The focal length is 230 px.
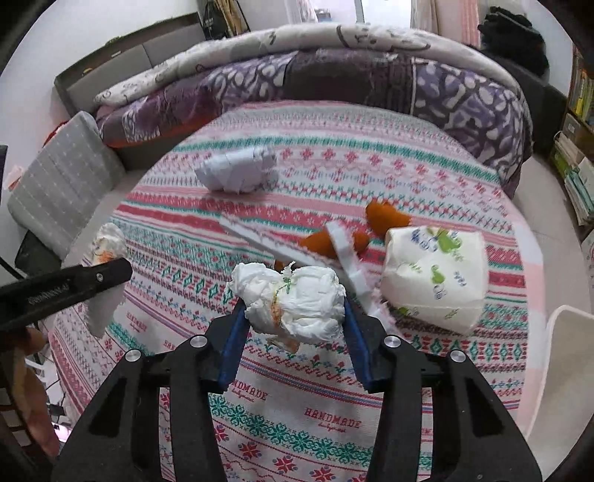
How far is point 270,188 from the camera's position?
26.1cm

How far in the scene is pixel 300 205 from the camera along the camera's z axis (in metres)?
0.24

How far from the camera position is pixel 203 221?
253 millimetres

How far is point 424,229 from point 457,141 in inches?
13.59

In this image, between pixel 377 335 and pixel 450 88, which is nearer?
pixel 377 335

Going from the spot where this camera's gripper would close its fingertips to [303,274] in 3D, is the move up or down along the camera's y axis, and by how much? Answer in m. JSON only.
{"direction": "up", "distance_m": 0.022}

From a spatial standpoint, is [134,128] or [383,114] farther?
[134,128]

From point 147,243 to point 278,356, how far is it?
0.720 ft

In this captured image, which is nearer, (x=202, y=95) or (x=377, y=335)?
(x=377, y=335)

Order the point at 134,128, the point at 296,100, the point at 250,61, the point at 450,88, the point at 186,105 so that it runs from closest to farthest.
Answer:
1. the point at 450,88
2. the point at 296,100
3. the point at 250,61
4. the point at 186,105
5. the point at 134,128

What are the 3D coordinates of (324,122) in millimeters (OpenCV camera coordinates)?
(42, -187, 321)

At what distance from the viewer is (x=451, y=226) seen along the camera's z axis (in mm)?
189

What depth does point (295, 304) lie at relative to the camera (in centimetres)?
9.6

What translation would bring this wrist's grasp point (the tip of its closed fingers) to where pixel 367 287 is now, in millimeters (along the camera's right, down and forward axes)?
(42, -9, 4)

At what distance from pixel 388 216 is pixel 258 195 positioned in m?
0.15

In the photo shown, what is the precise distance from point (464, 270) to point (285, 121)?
338 millimetres

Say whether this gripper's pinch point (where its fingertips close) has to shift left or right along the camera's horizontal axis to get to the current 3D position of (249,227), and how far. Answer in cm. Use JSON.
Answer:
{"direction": "left", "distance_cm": 4.0}

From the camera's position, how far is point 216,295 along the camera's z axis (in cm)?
19.6

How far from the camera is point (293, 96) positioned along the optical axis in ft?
1.36

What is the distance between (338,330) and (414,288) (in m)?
0.06

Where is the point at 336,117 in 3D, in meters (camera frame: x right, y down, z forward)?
(0.064, -0.203, 0.329)

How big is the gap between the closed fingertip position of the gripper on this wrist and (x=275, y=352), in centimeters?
5.9

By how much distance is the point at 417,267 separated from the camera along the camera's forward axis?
13.4 centimetres

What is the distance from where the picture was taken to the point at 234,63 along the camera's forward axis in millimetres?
483

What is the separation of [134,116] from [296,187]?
2.890 feet

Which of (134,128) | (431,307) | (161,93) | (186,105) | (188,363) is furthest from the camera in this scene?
(134,128)

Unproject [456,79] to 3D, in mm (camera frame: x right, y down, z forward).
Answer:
(301, -309, 268)
